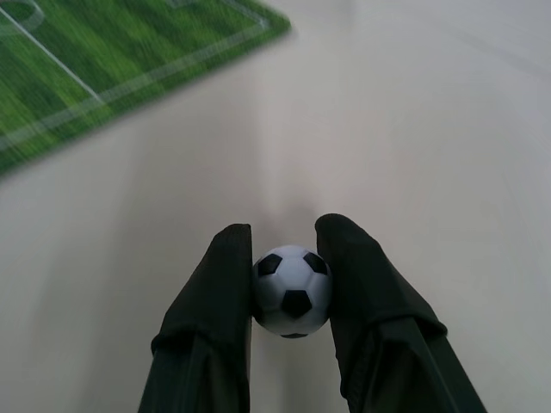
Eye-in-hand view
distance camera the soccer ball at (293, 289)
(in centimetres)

7.4 cm

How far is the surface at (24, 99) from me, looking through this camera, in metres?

0.134 m

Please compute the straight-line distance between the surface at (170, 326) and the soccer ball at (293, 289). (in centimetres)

2.7 cm

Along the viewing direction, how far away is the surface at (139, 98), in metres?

0.143 m

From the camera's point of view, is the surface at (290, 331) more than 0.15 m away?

no

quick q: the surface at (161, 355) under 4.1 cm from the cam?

no

